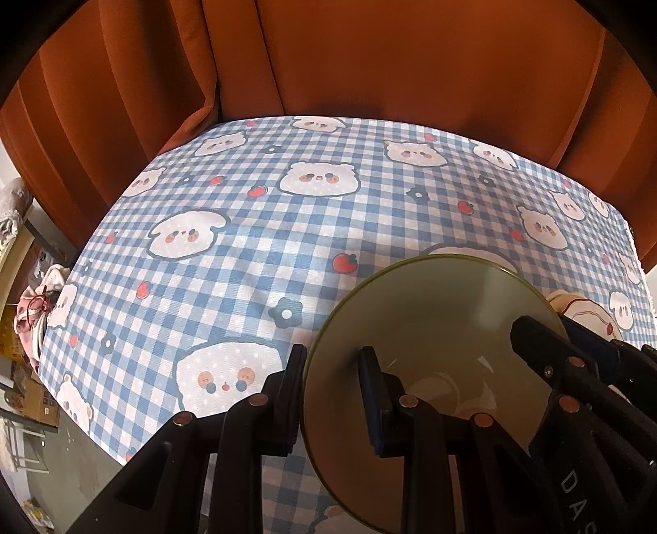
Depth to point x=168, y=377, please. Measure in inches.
7.1

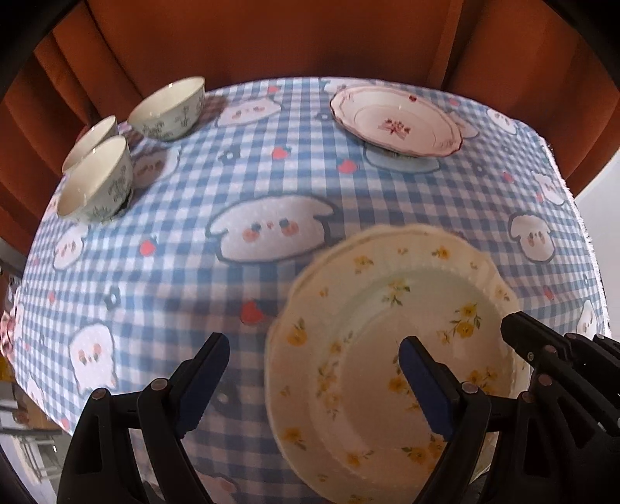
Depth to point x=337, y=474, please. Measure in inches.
4.1

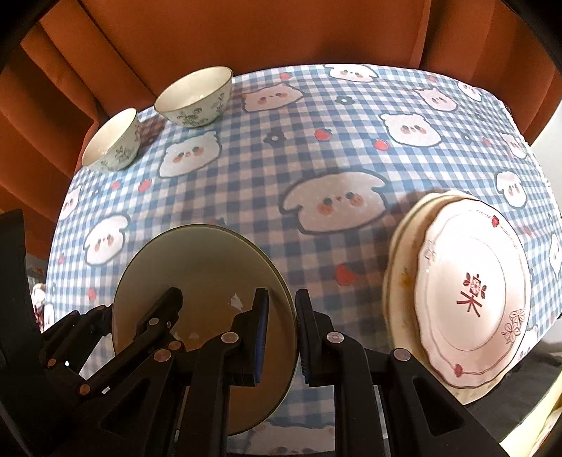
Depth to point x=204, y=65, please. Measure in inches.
13.0

